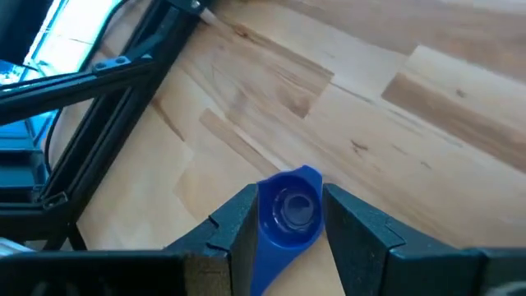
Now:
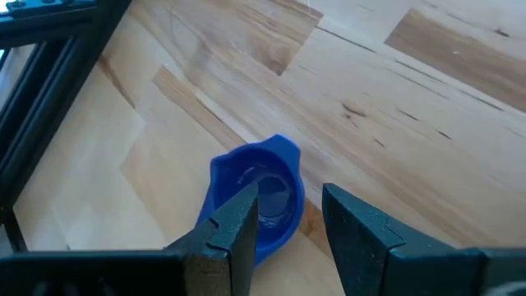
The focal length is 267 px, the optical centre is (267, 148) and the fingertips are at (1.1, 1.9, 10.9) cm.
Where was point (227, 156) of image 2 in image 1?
[266, 181]
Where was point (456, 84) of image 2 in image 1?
[432, 128]
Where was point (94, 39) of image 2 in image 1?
[146, 85]
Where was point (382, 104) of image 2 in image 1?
[380, 141]
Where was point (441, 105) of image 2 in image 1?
[422, 143]
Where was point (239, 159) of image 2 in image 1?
[276, 183]
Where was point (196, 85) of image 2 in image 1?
[235, 124]
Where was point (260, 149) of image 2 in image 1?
[292, 176]
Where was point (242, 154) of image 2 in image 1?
[278, 180]
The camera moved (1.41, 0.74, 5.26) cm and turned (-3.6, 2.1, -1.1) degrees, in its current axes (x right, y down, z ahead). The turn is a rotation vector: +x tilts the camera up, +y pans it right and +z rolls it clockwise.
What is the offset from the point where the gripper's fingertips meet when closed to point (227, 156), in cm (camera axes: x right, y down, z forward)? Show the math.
Match in image 1: (266, 181)
Lens distortion: small
Without the rotation = (266, 181) rotated by (3.6, -2.1, 1.1) degrees = (256, 164)
Parallax in x = 256 − 227 = 29 px
Pixels from centre = 256 − 267 = -11 px
Depth = (focal length × move right − pixels from centre × move ahead) / parallax = (267 × 1.41 − (-11) × 5.26) / 29 = (376.47 − (-57.86)) / 29 = 434.33 / 29 = 15.0 cm
Right of the camera = (x − centre x) × depth / focal length = (227 − 267) × 15.0 / 267 = -2.2 cm
Down from the camera = (y − centre y) × depth / focal length = (156 − 148) × 15.0 / 267 = 0.4 cm
Offset = (right, down, depth) − fingertips = (-2.2, 0.4, 15.0) − (1.1, 1.9, 10.9) = (-3.3, -1.5, 4.1) cm
Would the fingertips close on that exact spot? no
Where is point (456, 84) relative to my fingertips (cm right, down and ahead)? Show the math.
Match in image 1: (432, 128)
Lens distortion: small
Without the rotation = (432, 128) rotated by (3.6, -2.1, 1.1) degrees = (420, 115)
Parallax in x = 420 − 456 = -36 px
Pixels from centre = 420 − 267 = 153 px
Depth = (focal length × move right − pixels from centre × move ahead) / parallax = (267 × 1.41 − 153 × 5.26) / (-36) = (376.47 − 804.78) / (-36) = -428.31 / (-36) = 11.9 cm
Right of the camera = (x − centre x) × depth / focal length = (456 − 267) × 11.9 / 267 = 8.4 cm
Down from the camera = (y − centre y) × depth / focal length = (84 − 148) × 11.9 / 267 = -2.9 cm
Offset = (right, down, depth) − fingertips = (8.4, -2.9, 11.9) − (1.1, 1.9, 10.9) = (7.3, -4.8, 1.0) cm
Would the fingertips close on that exact spot? no
